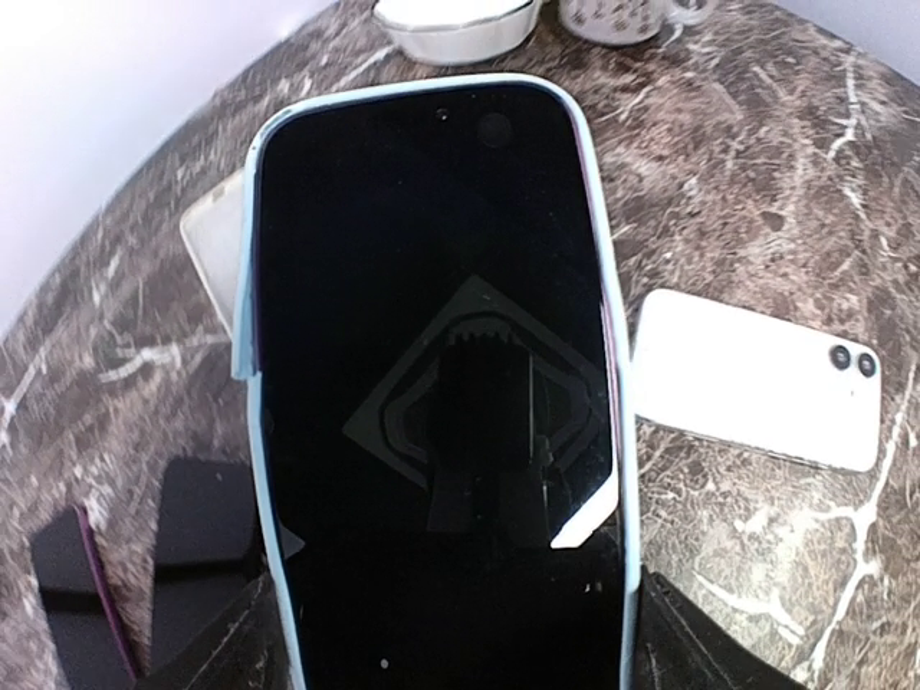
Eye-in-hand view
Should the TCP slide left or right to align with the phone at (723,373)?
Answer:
right
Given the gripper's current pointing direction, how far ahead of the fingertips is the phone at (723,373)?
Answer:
13.0 centimetres
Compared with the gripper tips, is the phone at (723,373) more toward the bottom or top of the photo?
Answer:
top
